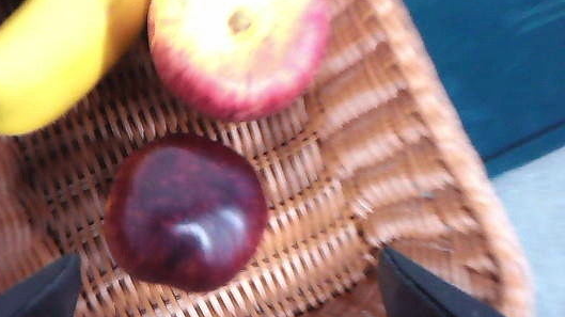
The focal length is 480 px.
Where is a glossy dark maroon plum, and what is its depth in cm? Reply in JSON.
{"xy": [186, 211], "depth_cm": 16.0}
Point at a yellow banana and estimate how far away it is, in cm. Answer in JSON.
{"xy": [67, 14], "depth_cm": 18.1}
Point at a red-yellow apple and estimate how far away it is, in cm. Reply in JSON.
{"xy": [236, 21], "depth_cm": 17.0}
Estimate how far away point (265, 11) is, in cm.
17.0
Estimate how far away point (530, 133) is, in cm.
25.8
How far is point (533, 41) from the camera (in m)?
0.268
